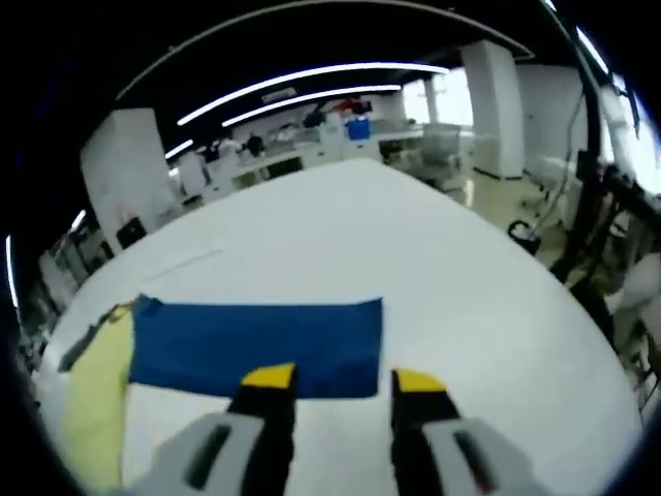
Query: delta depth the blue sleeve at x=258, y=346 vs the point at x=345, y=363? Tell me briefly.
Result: Depth difference is 2.7 cm.
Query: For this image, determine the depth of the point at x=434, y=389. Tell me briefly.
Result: 7.9 cm, roughly.
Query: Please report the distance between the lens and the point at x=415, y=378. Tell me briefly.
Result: Roughly 9.1 cm.
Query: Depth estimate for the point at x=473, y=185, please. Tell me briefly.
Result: Roughly 269.3 cm.
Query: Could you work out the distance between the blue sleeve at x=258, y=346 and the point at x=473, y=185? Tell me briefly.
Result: Estimated: 353.4 cm.
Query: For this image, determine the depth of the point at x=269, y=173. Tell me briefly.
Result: The depth is 292.3 cm.
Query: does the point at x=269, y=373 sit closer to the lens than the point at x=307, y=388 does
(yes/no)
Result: Yes.
